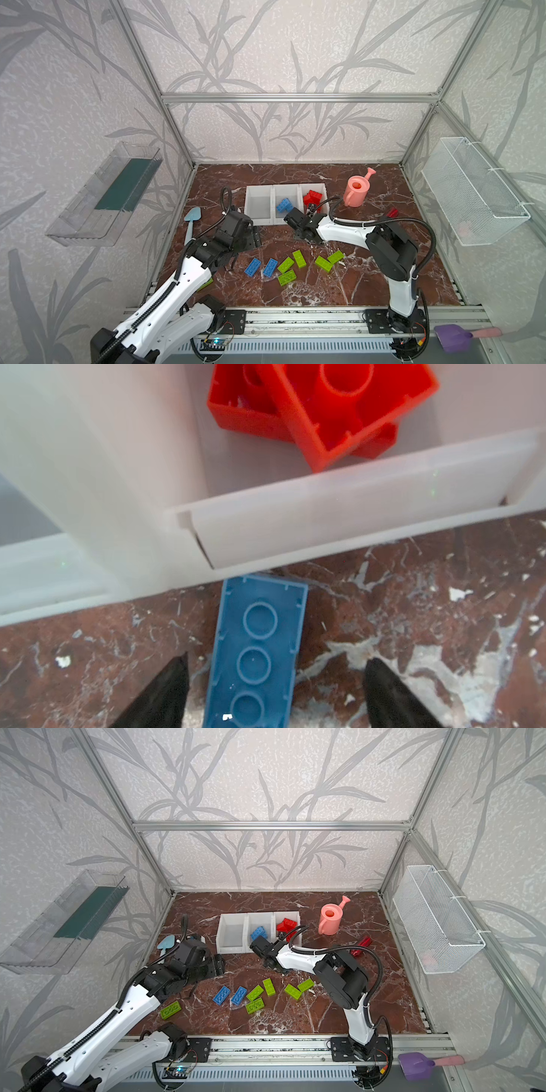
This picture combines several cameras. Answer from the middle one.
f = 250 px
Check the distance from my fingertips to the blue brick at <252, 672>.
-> 0.8 centimetres.
